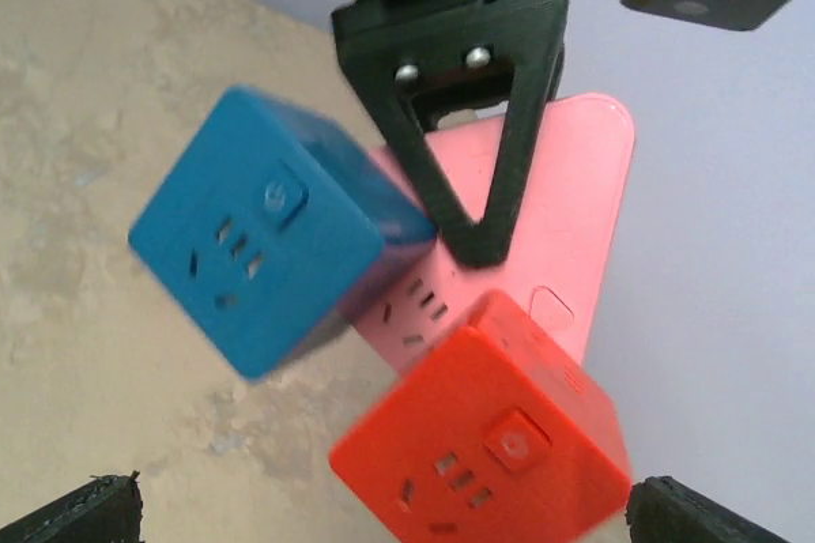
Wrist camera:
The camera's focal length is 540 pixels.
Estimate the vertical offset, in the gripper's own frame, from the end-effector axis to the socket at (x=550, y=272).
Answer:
The up/down move of the end effector in its own frame that lines it up with the socket at (x=550, y=272) is 1.0 cm up.
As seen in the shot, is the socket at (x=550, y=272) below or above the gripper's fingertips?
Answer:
In the shot, the socket at (x=550, y=272) is above the gripper's fingertips.
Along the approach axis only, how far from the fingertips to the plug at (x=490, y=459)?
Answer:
Counting only the direction the gripper points, the plug at (x=490, y=459) is ahead of the jaw tips by 3.3 cm.
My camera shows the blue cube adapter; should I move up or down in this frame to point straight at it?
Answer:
Judging by the wrist camera, the tool tip reaches alignment with the blue cube adapter by moving up.
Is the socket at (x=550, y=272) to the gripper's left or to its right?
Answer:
To line up with the socket at (x=550, y=272), the gripper must shift right.
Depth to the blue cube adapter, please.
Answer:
The blue cube adapter appears at a camera distance of 13.7 cm.
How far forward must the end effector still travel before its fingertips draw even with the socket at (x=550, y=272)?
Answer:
Counting only the direction the gripper points, the socket at (x=550, y=272) is ahead of the jaw tips by 9.4 cm.
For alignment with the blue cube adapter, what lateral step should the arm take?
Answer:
The side-to-side move that centers the gripper on the blue cube adapter is 2.8 cm left.
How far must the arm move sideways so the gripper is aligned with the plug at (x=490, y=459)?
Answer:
The horizontal offset in the image from the tool tip to the plug at (x=490, y=459) is 2.6 cm right.
